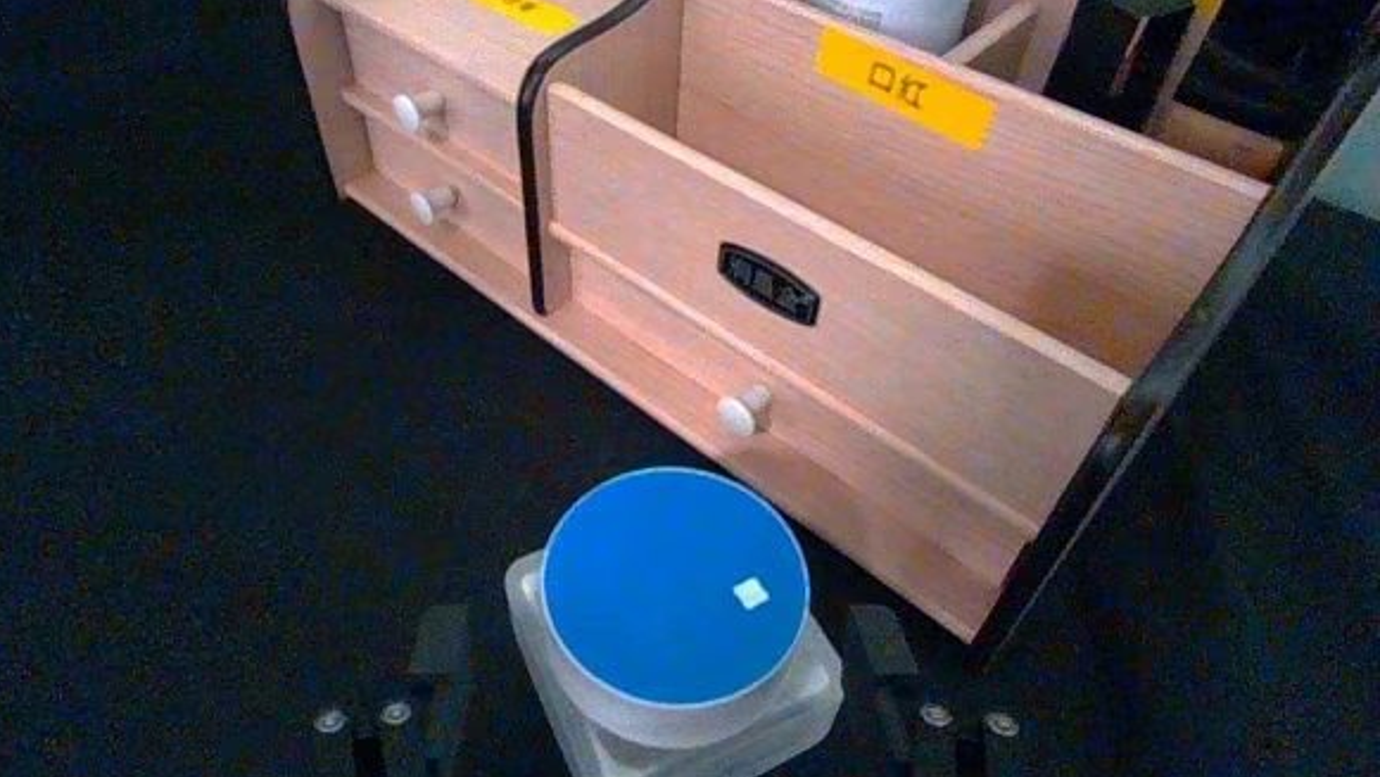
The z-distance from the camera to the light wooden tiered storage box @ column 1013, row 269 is 24 centimetres.
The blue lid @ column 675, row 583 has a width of 5 centimetres.
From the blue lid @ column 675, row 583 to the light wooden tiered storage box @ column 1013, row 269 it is 13 centimetres.
